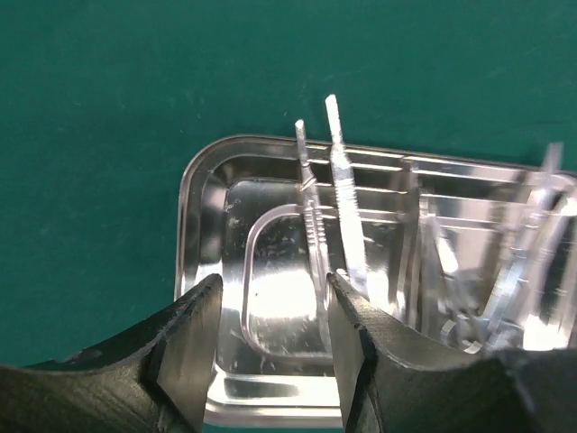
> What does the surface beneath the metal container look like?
It is a plain, dark green surface.
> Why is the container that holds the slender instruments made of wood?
The container is not made of wood; it is made of shiny metal.
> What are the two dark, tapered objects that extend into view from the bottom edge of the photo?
They are the fingers of the gripper.
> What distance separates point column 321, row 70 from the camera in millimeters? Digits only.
182
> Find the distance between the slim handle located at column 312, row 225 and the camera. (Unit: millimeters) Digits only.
196
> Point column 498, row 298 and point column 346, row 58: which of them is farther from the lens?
point column 498, row 298
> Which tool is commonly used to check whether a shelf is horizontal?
A spirit level
